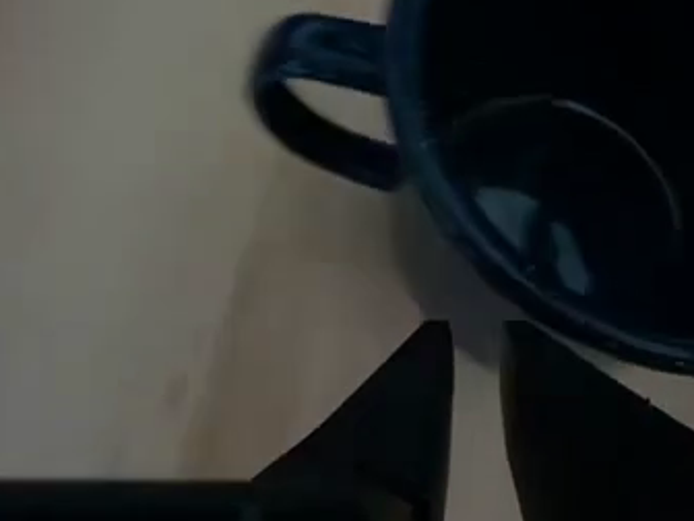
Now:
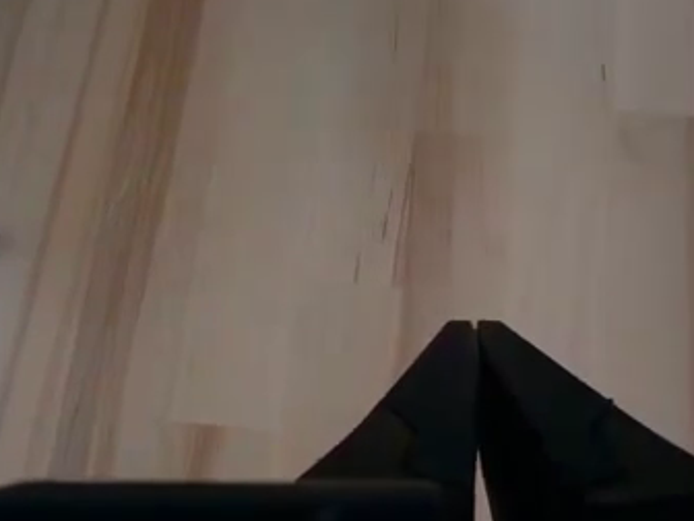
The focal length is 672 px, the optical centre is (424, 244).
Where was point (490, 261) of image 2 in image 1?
hidden
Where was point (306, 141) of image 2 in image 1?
[62, 228]
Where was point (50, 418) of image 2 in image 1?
out of view
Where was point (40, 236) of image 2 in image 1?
out of view
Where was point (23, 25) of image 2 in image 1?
out of view
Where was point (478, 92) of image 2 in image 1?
hidden
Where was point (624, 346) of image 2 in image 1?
out of view
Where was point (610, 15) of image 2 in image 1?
hidden
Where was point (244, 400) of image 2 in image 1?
out of view
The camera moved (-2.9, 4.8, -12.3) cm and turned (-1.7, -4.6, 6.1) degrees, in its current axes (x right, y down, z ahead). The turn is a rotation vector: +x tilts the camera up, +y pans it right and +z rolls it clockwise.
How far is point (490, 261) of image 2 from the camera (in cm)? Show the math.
Same point in image 1: hidden, so can't triangulate
Depth ≈ 29.6 cm
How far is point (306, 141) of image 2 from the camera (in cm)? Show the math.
Same point in image 1: (62, 228)
Lens distortion: small
Corrected for the turn = (62, 228) rotated by (1.7, 4.6, -6.1) degrees = (128, 243)
Parallax in x = 128 - 306 = -178 px
Pixels from centre = 128 - 424 = -296 px
Depth = (focal length * move right - pixels from centre * move ahead) / parallax = (672 * (-2.9) - (-296) * (-12.3)) / (-178) = (-1948.8 - 3640.8) / (-178) = -5589.6 / (-178) = 31.4 cm
